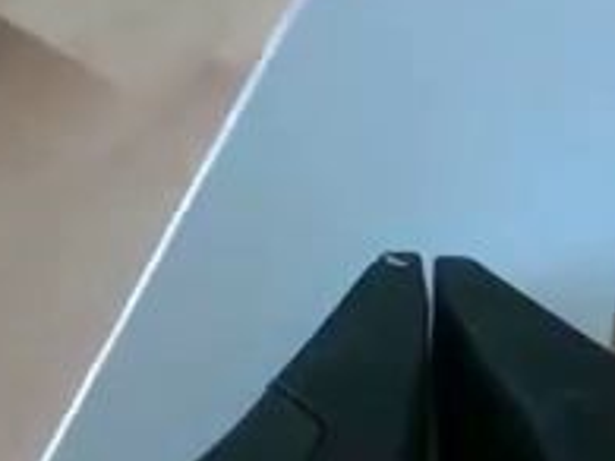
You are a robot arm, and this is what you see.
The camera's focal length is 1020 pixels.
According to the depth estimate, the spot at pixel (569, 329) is 87 millimetres from the camera.
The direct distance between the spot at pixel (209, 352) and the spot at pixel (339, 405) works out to 42 millimetres.
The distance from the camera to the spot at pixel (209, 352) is 112 millimetres.
